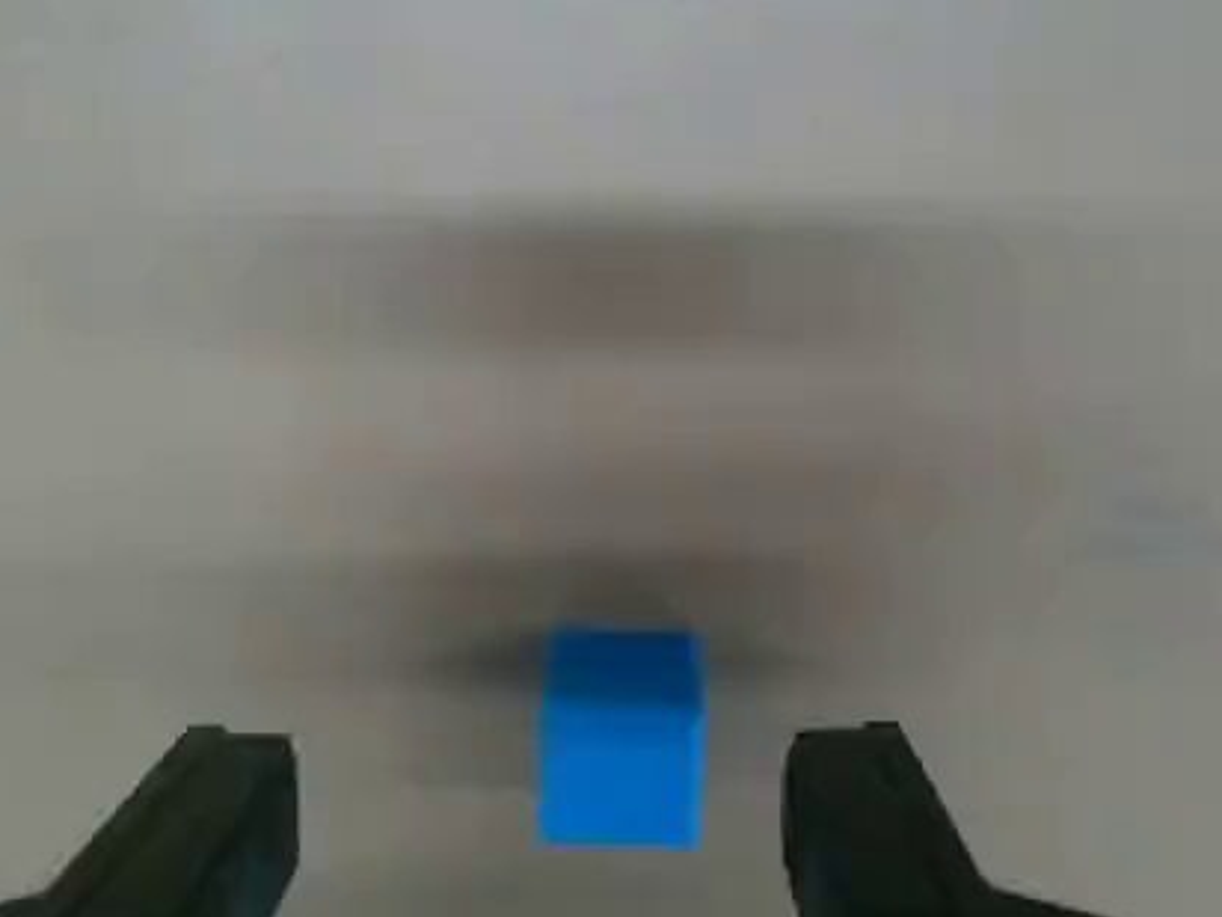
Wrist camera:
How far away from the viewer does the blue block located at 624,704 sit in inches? 9.6 in
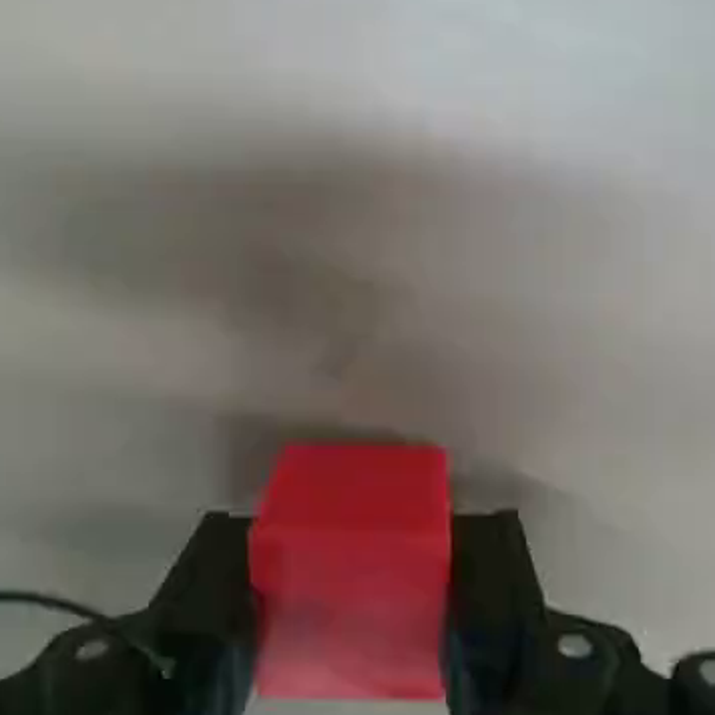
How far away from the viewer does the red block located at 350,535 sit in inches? 4.8 in
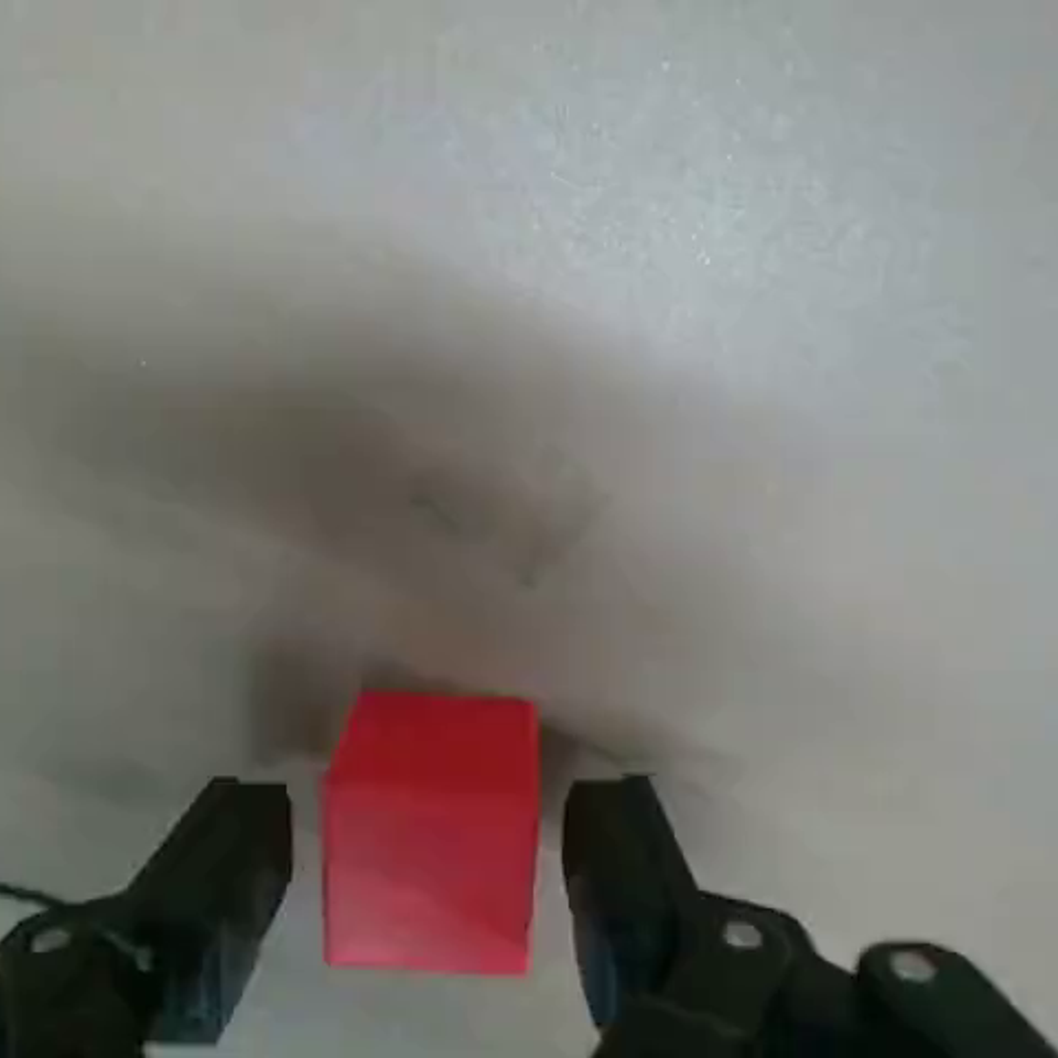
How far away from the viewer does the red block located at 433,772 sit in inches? 5.4 in
